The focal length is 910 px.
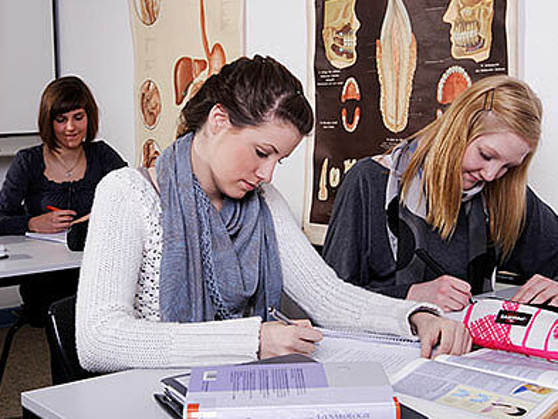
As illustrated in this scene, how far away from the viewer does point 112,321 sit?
1.54 metres

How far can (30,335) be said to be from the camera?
4187 mm

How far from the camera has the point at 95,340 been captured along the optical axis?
1.54m

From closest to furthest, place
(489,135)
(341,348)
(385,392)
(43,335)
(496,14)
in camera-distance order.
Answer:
(385,392)
(341,348)
(489,135)
(496,14)
(43,335)

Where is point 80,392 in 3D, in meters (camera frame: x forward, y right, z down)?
(1.39, -0.31, 0.28)

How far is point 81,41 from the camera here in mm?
4344

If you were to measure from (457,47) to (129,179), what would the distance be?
4.32 feet

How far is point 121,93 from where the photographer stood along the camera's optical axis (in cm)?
415

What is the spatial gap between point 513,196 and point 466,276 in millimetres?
222

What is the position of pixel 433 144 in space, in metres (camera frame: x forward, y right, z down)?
(2.18, 0.36, -0.15)

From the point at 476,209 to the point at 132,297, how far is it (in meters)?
0.98

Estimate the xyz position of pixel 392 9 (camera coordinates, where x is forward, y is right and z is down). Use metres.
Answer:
(2.87, 0.35, -0.62)

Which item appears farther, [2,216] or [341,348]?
[2,216]

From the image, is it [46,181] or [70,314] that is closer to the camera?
[70,314]

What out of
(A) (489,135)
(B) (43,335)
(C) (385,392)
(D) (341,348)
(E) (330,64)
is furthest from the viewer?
(B) (43,335)

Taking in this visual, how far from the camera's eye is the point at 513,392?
1.34m

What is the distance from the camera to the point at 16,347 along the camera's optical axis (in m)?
4.02

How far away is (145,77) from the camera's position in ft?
13.0

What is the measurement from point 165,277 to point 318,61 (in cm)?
163

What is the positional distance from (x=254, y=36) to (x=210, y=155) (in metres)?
1.75

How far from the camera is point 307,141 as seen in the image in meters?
3.25

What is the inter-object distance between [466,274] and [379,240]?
0.22 m
